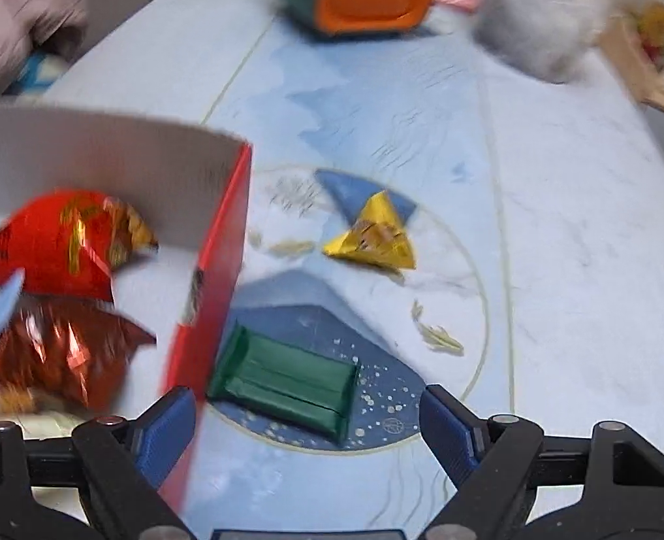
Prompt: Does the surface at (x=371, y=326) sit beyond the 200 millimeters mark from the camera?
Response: Yes.

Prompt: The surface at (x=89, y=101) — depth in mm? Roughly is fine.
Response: Approximately 422 millimeters.

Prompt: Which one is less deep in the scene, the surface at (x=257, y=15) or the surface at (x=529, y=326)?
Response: The surface at (x=529, y=326).

